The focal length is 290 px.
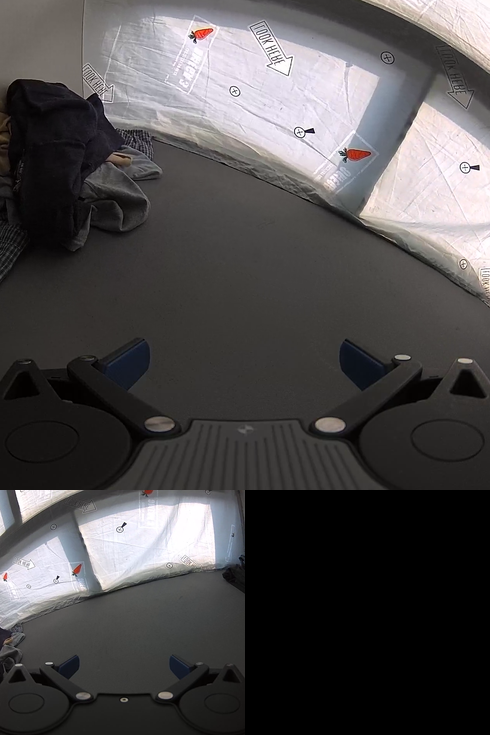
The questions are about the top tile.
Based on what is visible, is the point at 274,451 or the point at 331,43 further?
the point at 331,43

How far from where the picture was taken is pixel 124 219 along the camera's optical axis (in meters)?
0.48

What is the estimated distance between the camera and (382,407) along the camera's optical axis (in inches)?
2.51

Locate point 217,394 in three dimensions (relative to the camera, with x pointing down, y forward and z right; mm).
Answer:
(183, 322, -33)

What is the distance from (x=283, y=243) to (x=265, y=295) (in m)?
0.14

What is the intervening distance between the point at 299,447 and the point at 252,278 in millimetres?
430

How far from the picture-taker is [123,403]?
0.212ft

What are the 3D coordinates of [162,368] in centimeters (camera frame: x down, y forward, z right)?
(15.2, 32.8, -10.3)

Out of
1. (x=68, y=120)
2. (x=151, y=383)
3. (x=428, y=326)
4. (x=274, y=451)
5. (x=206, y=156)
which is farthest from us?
(x=206, y=156)

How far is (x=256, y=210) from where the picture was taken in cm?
62.2

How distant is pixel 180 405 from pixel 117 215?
327 mm

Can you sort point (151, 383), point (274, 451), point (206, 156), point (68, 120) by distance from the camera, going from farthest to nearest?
point (206, 156) > point (68, 120) > point (151, 383) > point (274, 451)

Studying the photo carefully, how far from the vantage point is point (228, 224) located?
1.855 ft

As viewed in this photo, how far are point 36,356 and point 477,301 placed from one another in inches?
40.00

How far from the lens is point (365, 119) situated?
555 millimetres

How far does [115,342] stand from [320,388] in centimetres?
28.5

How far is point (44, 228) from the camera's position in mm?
361

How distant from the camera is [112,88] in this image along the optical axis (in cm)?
67.4

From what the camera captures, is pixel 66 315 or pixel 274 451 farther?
pixel 66 315

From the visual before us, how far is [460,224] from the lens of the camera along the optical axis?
586 millimetres

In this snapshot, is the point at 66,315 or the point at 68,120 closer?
the point at 66,315

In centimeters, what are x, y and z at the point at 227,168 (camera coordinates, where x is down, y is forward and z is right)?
(-19.8, 73.1, -4.5)

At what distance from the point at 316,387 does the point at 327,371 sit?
0.03m
